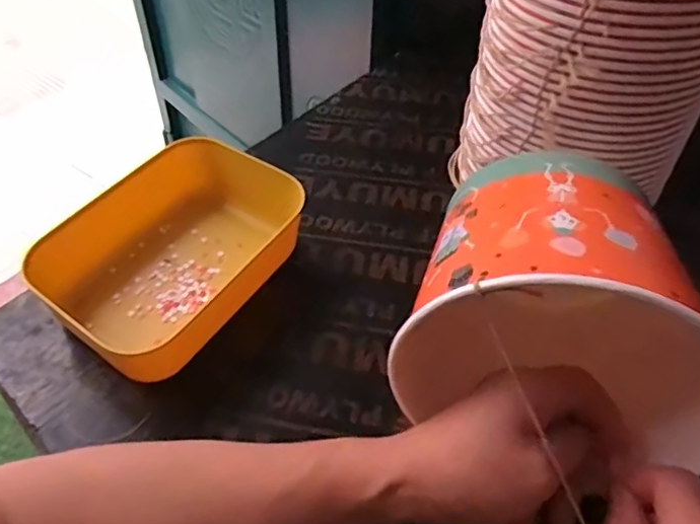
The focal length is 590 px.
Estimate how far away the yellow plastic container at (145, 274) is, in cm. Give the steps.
Opposite edges: (80, 340), (260, 159)
Real size ≈ 19.6 cm
Size in pixels = √((260 - 80)² + (340 - 159)²) = 255 px
Depth = focal length · real size / size in pixels = 590 · 19.6 / 255 = 45.3 cm
